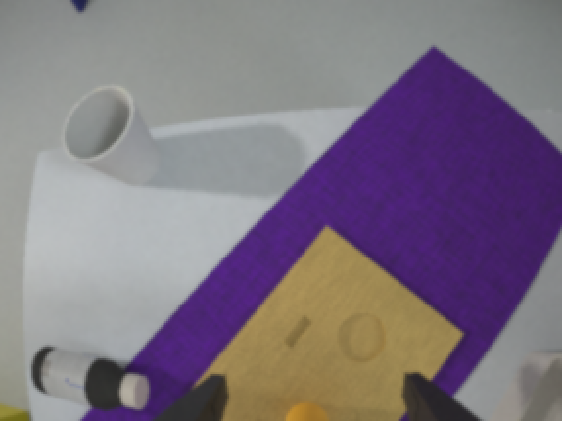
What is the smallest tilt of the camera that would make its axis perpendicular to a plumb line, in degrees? 73°.
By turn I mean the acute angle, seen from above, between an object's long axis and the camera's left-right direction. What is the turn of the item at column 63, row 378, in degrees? 3°.
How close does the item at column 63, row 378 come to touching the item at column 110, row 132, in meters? 0.167 m.
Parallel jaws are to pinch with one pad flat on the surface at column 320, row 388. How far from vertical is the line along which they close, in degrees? 0°.
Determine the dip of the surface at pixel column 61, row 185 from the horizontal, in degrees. 0°.
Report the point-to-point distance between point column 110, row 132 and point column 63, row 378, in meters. 0.239 m.
